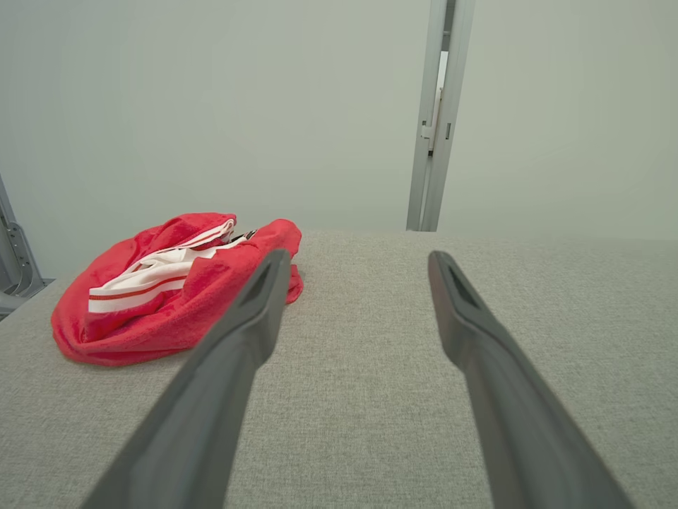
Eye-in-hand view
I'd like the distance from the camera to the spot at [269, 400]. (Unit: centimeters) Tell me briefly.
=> Maybe 25.4 centimetres.
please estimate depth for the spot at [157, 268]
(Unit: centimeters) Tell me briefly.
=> Looks like 31.9 centimetres.
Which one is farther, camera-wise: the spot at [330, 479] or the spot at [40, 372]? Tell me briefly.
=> The spot at [40, 372] is farther.
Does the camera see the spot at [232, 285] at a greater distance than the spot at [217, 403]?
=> yes
